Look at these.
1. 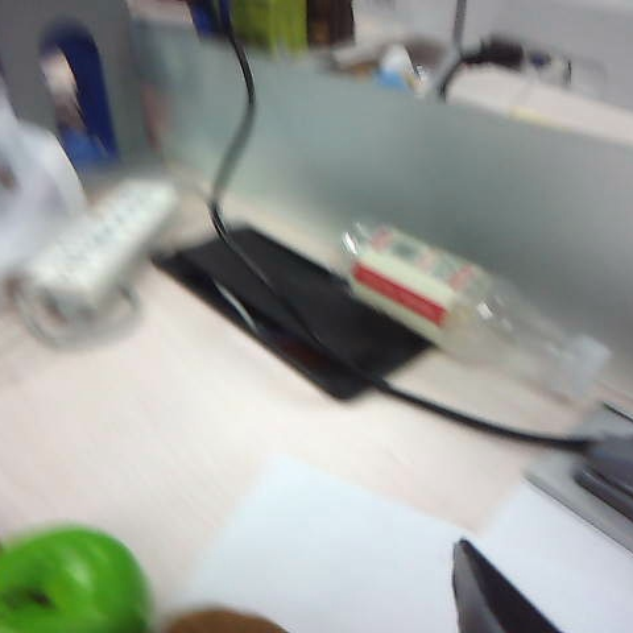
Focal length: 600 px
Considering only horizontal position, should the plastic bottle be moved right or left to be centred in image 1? Left
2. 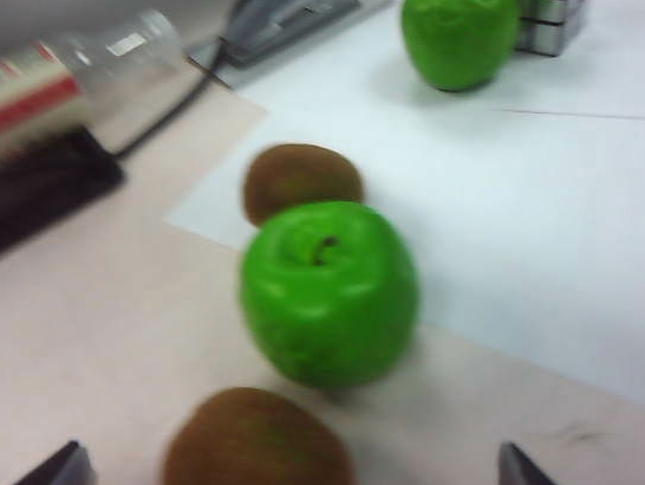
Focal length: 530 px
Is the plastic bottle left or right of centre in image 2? Left
